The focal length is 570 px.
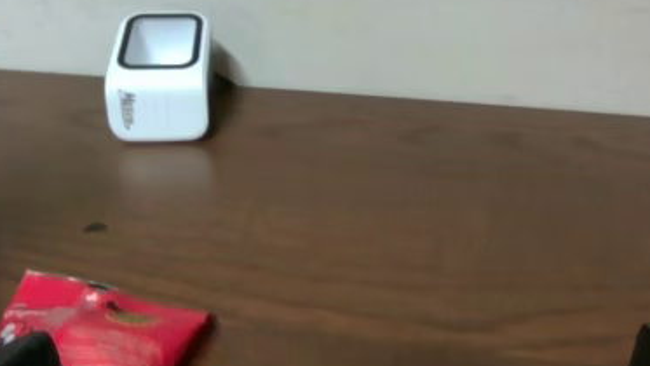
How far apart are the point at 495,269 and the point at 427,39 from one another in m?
0.286

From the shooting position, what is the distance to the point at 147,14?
542mm

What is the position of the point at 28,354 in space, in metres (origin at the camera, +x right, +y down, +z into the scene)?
(-0.045, 0.026, 0.086)

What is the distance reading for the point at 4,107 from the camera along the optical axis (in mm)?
572

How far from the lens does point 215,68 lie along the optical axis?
0.620 meters

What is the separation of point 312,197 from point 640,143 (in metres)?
0.317

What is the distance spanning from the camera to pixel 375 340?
31.5 centimetres

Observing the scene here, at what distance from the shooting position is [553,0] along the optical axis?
20.95 inches

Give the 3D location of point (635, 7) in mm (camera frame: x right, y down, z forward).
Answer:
(295, -166, 525)

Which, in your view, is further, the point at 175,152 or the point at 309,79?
the point at 309,79

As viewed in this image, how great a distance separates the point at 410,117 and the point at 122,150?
271 millimetres

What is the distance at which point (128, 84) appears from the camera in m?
0.477

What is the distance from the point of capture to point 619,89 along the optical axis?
0.568 metres

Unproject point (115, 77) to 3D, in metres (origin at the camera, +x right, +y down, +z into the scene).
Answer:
(-0.177, -0.089, 0.479)

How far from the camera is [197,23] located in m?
0.530

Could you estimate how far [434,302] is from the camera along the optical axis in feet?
1.116

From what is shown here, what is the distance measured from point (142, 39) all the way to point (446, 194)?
1.014 feet

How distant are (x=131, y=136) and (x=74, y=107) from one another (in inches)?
4.67

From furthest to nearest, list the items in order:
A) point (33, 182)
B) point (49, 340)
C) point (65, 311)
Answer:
point (33, 182)
point (65, 311)
point (49, 340)

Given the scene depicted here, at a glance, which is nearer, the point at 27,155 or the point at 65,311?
the point at 65,311

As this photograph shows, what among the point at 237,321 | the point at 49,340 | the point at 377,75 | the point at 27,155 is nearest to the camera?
the point at 49,340

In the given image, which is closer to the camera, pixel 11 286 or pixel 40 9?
pixel 11 286

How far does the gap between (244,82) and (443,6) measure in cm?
22.7
